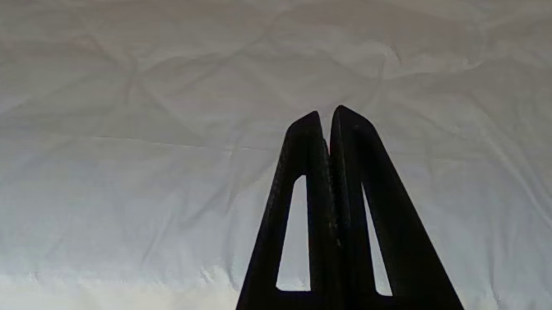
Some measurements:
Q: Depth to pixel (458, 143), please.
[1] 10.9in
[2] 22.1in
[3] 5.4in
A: 2
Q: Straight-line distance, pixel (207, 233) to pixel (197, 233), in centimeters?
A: 1.0cm.
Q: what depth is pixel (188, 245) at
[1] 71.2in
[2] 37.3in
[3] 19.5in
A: 3
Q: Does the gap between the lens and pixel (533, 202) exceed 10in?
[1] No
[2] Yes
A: 2
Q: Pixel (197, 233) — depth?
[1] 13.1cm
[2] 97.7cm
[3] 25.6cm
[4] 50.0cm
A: 4
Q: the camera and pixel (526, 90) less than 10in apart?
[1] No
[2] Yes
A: 1
